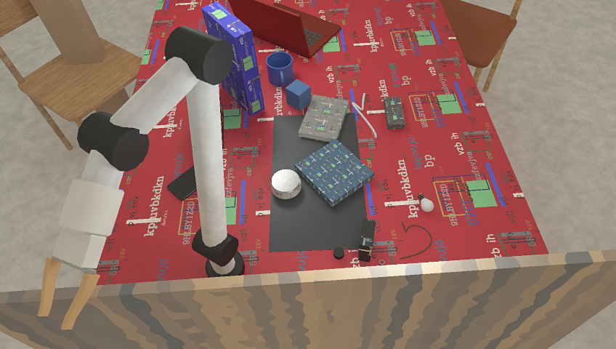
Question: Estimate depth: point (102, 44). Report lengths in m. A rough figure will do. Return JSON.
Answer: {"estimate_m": 2.0}

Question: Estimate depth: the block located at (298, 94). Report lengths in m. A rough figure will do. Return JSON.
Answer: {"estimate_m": 1.4}

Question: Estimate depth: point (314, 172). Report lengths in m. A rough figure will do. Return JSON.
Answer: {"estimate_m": 1.2}

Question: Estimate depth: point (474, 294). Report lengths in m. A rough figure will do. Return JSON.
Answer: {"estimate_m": 0.8}

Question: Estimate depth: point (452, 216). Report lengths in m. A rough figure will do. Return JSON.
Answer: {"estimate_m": 1.2}

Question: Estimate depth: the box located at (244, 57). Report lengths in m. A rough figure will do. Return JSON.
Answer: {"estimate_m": 1.2}

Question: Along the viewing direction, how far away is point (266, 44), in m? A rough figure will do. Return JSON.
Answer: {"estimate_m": 1.6}

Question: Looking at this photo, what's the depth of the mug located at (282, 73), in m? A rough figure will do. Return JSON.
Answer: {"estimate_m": 1.4}

